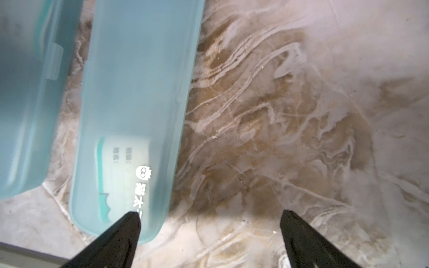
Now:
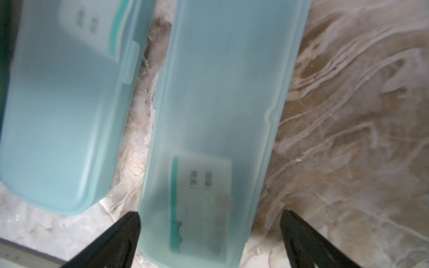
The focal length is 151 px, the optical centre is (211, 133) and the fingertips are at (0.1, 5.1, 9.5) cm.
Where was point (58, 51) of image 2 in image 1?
out of view
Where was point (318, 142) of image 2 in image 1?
[228, 121]
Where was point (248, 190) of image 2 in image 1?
[163, 161]
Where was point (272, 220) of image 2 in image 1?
[196, 191]
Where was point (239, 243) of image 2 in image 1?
[159, 208]
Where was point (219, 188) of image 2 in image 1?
[138, 161]
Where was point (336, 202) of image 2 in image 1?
[246, 171]
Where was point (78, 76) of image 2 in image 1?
[7, 73]
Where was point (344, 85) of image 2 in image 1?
[244, 73]
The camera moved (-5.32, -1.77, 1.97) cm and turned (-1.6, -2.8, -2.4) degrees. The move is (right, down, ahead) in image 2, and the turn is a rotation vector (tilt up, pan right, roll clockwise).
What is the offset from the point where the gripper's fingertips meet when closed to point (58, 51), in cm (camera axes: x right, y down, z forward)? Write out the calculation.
Match in image 1: out of view, so can't triangulate
Depth ≈ 9.6 cm
Right of the camera ≈ -9.8 cm
Down from the camera ≈ -4.9 cm
From the fingertips = (right, down, depth) − fingertips = (-9.8, -4.9, 9.6) − (0.1, 5.1, 9.5) = (-9.9, -10.0, 0.1) cm
Would closing now pinch that exact spot? no
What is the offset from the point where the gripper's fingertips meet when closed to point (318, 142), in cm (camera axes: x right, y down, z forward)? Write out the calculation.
Match in image 1: (228, 121)
Lens distortion: small
Corrected for the turn = (228, 121) rotated by (1.6, 2.8, 2.4) degrees = (236, 118)
Parallax in x = 236 − 318 = -82 px
Pixels from centre = 236 − 211 = 25 px
Depth = (focal length × move right − pixels from centre × move ahead) / parallax = (151 × (-5.32) − 25 × 1.97) / (-82) = (-803.32 − 49.25) / (-82) = -852.57 / (-82) = 10.4 cm
Right of the camera = (x − centre x) × depth / focal length = (318 − 211) × 10.4 / 151 = 7.4 cm
Down from the camera = (y − centre y) × depth / focal length = (142 − 133) × 10.4 / 151 = 0.6 cm
From the fingertips = (right, down, depth) − fingertips = (7.4, 0.6, 10.4) − (0.1, 5.1, 9.5) = (7.3, -4.5, 0.9) cm
Would closing now pinch that exact spot? no
